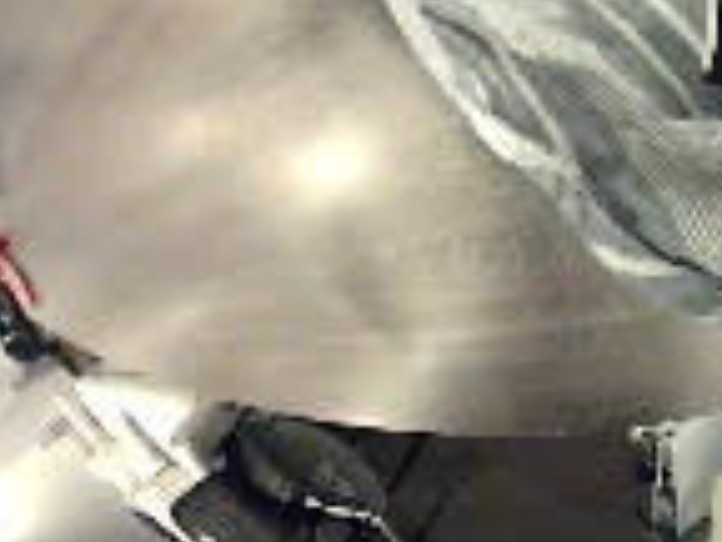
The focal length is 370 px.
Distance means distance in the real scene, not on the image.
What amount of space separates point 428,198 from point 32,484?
16.304 feet

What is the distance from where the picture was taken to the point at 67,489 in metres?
3.03

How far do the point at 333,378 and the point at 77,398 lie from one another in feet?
10.77

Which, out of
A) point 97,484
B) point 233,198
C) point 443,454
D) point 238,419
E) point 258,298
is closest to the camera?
point 233,198

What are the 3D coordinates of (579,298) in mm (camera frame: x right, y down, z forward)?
(124, 18, 199)

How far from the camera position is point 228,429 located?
133.4 cm

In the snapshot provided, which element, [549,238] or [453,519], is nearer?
[549,238]

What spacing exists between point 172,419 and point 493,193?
1.74m

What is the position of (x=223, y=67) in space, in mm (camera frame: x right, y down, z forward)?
(-88, -130, 209)

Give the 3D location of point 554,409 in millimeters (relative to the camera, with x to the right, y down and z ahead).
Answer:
(136, 100, 247)

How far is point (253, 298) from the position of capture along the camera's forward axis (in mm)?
313

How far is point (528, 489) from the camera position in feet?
5.15

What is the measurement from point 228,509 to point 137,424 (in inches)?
43.51

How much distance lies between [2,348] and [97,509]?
81.41 inches

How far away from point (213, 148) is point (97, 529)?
4.83 m

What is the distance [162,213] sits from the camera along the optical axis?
307 millimetres

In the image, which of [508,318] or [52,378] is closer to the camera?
[508,318]

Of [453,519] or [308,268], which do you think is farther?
[453,519]

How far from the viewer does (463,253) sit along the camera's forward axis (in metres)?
0.21

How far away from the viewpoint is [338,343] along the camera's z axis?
0.30 meters

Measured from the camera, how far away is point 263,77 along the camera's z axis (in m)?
0.20

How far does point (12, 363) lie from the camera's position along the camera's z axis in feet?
10.84

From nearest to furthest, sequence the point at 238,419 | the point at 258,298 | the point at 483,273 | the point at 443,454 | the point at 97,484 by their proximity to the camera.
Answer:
the point at 483,273 < the point at 258,298 < the point at 238,419 < the point at 443,454 < the point at 97,484
